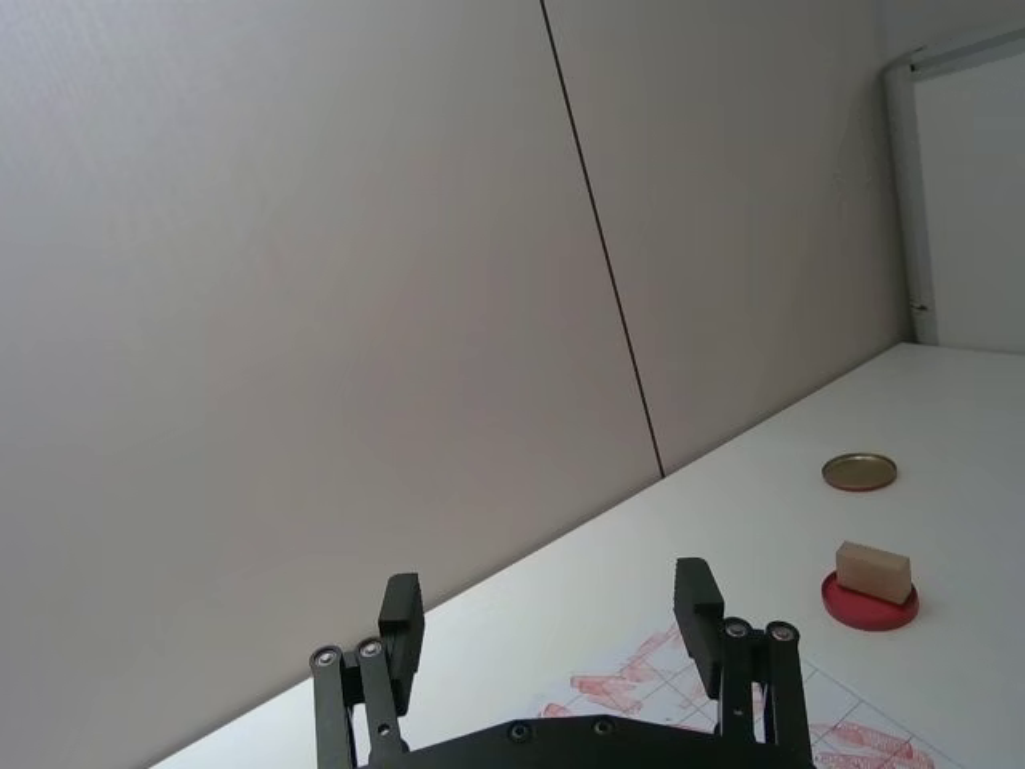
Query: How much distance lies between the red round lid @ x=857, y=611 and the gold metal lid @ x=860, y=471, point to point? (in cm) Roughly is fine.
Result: 20 cm.
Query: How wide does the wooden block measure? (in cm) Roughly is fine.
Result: 3 cm.
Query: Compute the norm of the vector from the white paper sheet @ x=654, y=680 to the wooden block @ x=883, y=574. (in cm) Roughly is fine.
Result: 17 cm.
